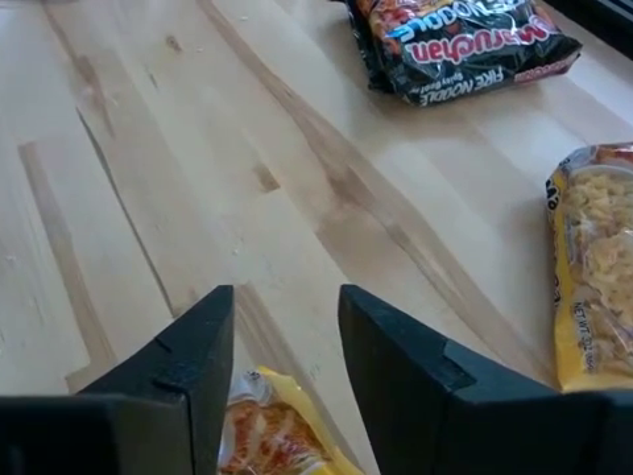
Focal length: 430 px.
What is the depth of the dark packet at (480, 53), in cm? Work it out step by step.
Physical size ≈ 13.2 cm
Opposite edges: (360, 53), (579, 53)
Size in pixels = 579 - 360 = 219 px
Distance from the camera = focal length × physical size / size in pixels = 430 × 13.2 / 219 = 25.9 cm
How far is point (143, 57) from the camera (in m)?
0.315
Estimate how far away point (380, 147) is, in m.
0.267
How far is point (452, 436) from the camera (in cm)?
6.1
